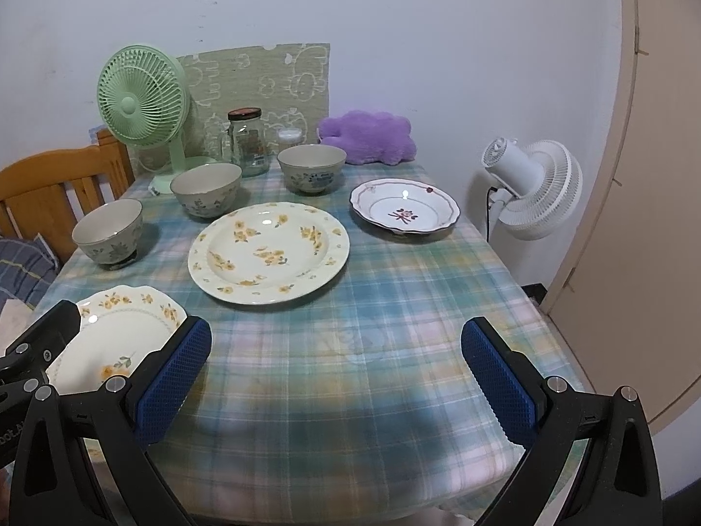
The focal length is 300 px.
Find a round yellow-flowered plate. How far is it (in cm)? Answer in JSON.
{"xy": [268, 252], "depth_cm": 39.6}
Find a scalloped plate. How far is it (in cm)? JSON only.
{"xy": [118, 338], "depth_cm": 25.4}
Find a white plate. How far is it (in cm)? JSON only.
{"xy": [403, 205], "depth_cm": 50.3}
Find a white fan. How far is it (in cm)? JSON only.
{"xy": [533, 186], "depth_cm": 62.2}
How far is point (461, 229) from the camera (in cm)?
45.9
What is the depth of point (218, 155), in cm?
71.3
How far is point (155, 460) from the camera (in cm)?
16.3
